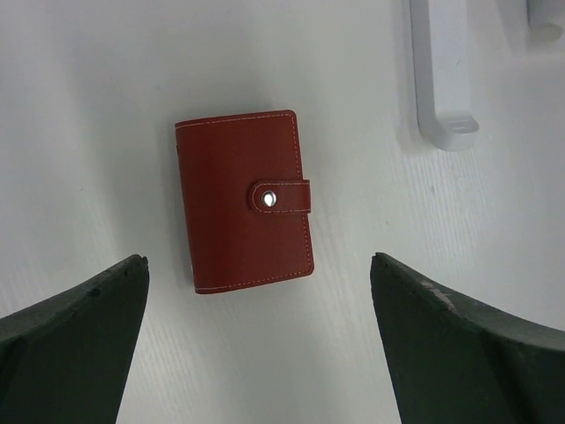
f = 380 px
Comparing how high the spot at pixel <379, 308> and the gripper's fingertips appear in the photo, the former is lower.
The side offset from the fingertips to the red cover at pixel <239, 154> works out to 11 millimetres left.
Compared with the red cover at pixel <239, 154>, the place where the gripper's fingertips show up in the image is lower.
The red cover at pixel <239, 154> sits 227 millimetres from the camera.
